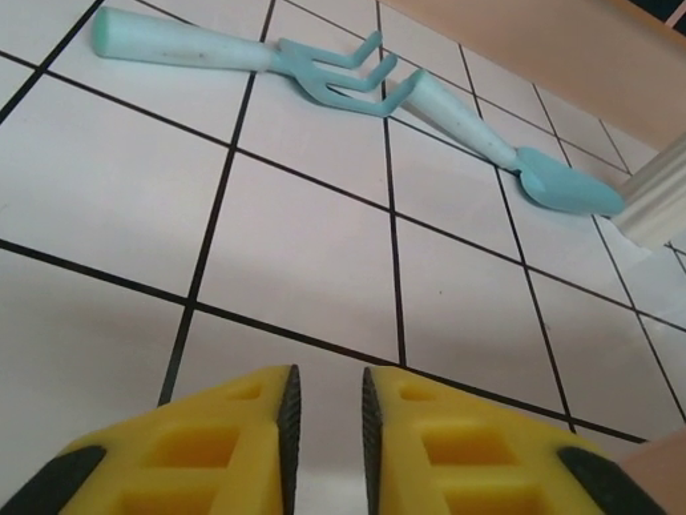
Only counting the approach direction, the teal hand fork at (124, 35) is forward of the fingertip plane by 21.1 centimetres.
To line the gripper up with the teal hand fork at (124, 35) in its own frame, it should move 10.6 centimetres left and 2.8 centimetres up.
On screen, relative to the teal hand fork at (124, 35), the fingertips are lower.
